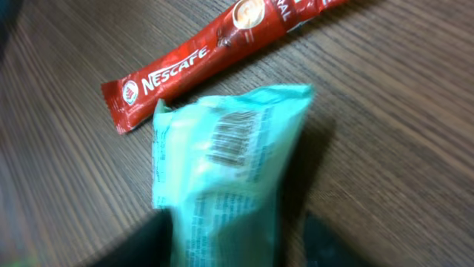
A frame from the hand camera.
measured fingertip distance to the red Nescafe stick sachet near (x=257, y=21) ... 9 centimeters
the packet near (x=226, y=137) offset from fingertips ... 0 centimeters left, 3 centimeters up and 0 centimeters forward
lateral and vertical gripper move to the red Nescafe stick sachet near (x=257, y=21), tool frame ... 1 centimeter right and 7 centimeters up
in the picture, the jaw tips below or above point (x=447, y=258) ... above
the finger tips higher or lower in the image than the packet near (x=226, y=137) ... lower
